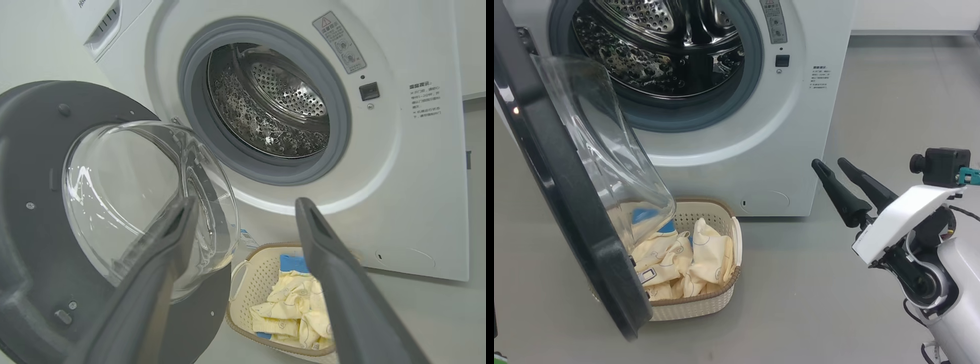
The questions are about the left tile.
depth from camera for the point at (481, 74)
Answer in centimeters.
69.8 centimeters, roughly.

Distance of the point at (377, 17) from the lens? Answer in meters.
Approximately 0.243 meters.

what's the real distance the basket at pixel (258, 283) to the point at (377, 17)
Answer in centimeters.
58.5 centimeters

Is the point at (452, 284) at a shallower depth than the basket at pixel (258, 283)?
yes

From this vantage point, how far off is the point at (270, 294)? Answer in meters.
0.608 meters, roughly.

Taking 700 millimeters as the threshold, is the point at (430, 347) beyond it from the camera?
no

